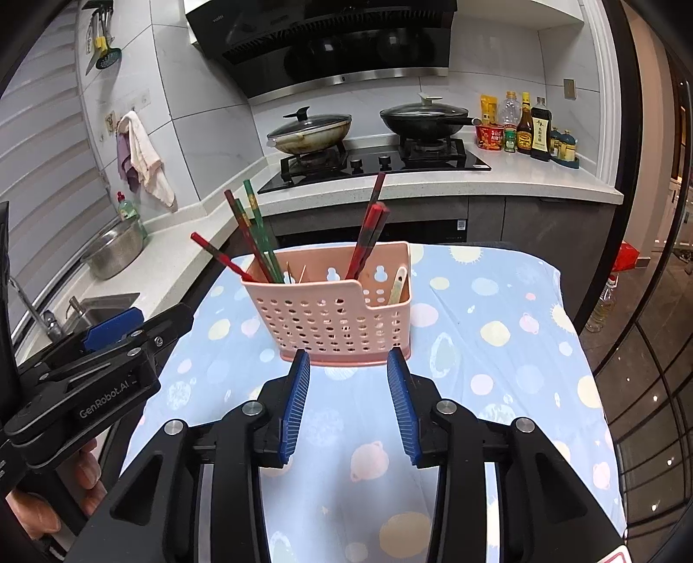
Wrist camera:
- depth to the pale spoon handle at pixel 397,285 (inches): 12.4
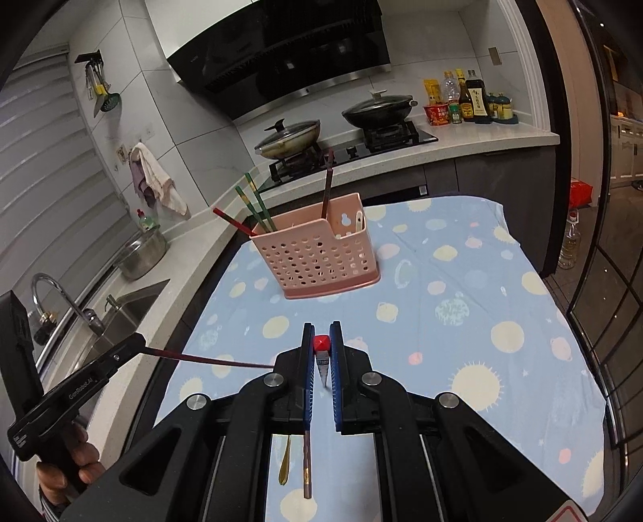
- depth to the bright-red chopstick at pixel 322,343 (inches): 4.5
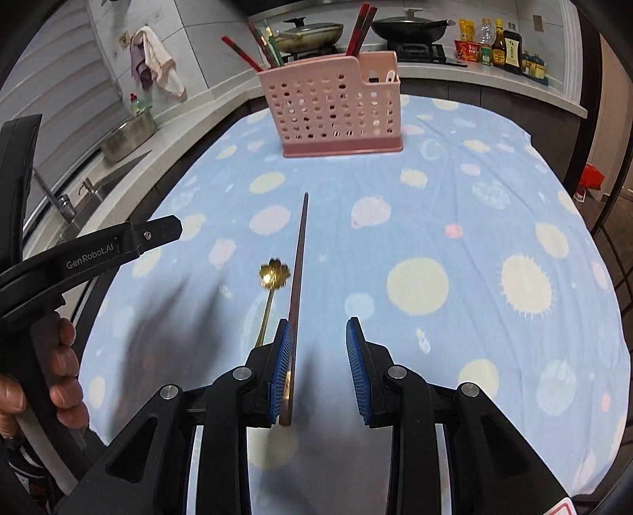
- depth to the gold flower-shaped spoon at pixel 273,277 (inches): 8.1
